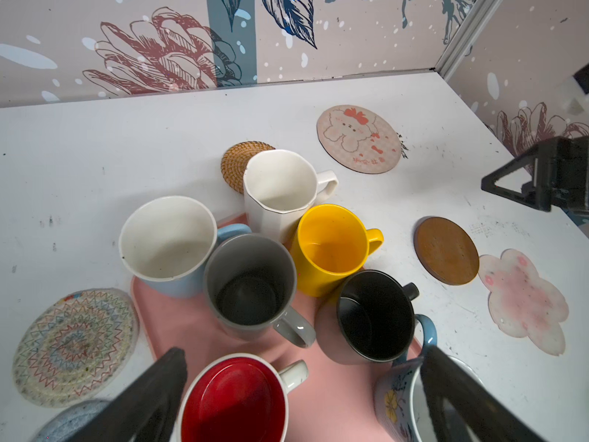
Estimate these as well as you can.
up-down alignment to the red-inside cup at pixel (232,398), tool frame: 189 mm down
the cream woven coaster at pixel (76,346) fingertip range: 300 mm
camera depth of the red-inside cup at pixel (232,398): 260 mm
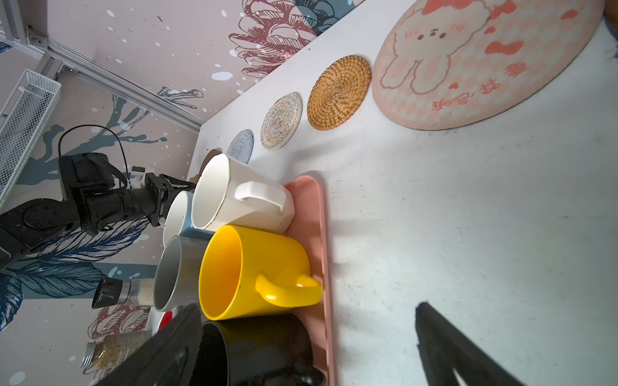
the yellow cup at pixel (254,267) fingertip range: 108 mm
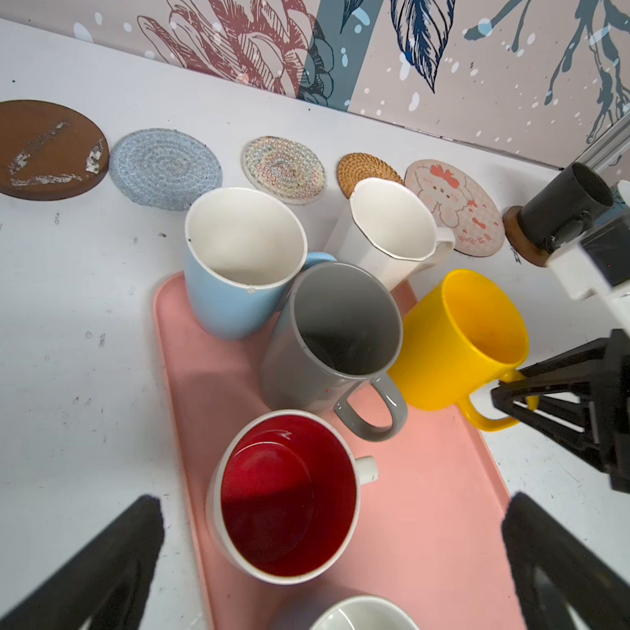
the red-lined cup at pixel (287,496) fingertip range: 194 mm
